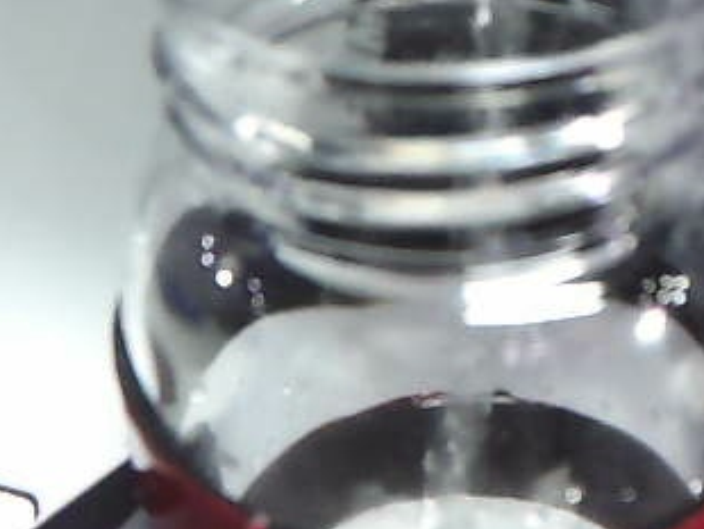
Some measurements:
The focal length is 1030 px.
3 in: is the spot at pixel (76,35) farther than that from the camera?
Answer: Yes
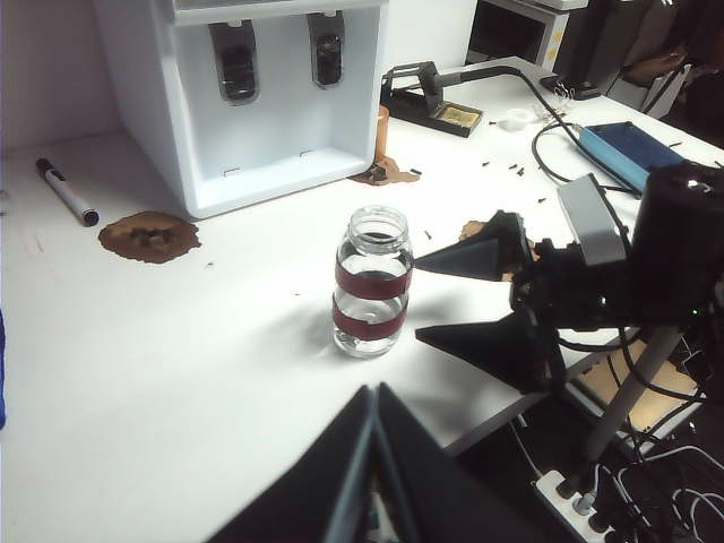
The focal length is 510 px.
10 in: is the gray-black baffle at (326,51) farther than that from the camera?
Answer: Yes
